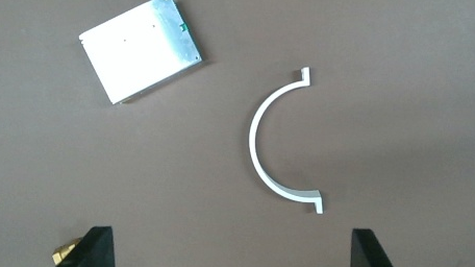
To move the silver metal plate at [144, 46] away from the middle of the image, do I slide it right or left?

Left

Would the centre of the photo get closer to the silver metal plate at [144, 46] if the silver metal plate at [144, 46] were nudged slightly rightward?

Yes

